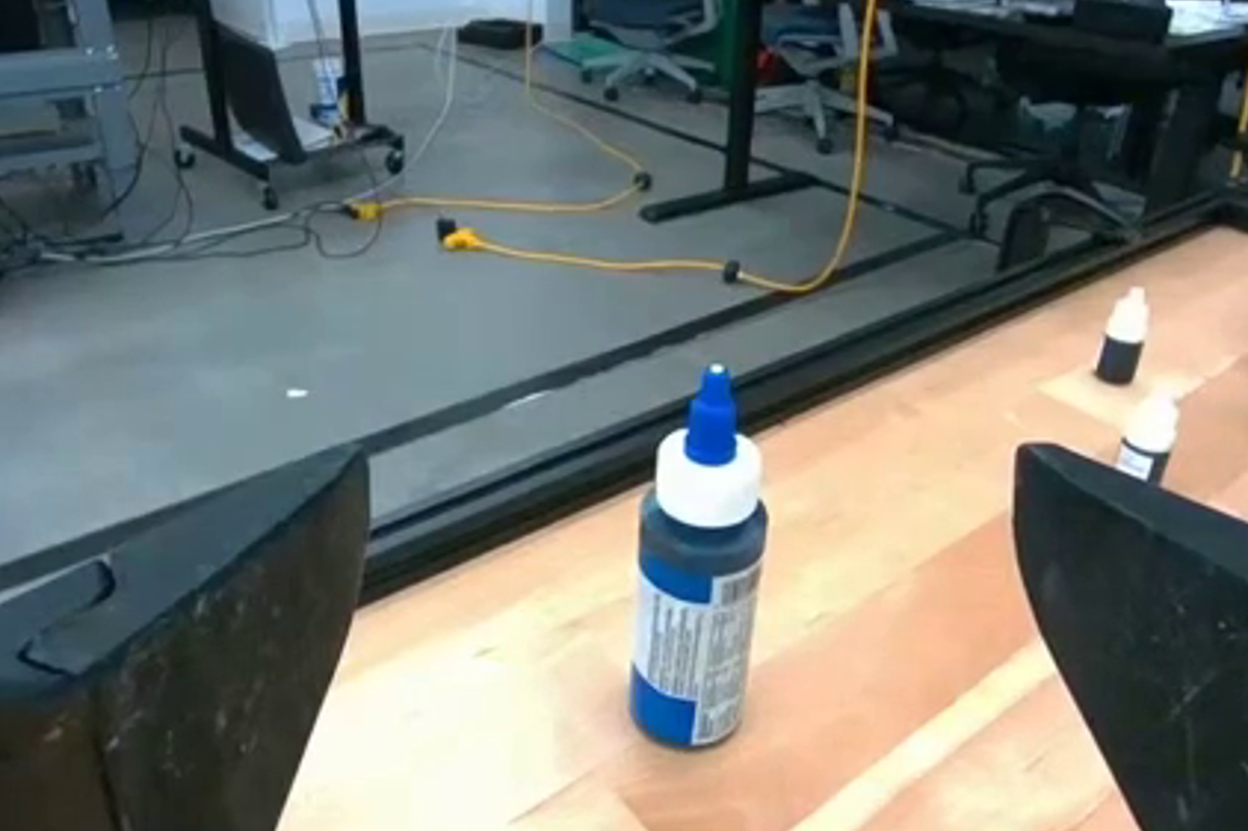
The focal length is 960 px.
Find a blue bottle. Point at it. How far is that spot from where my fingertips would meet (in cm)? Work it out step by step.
Where the fingertips would meet: pixel (697, 494), depth ≈ 11.0 cm
Blue bottle: pixel (696, 569), depth ≈ 24.8 cm
Forward = object depth - fingertip depth = 24.8 - 11.0 = 13.8 cm
Right of the fingertips ≈ 1.3 cm
Down from the fingertips ≈ 4.4 cm
Straight-line distance = sqrt(forward^2 + right^2 + down^2) = sqrt(13.8^2 + 1.3^2 + 4.4^2) = 14.5 cm
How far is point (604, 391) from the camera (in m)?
2.03
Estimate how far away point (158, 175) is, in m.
3.09
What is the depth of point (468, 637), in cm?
31.7
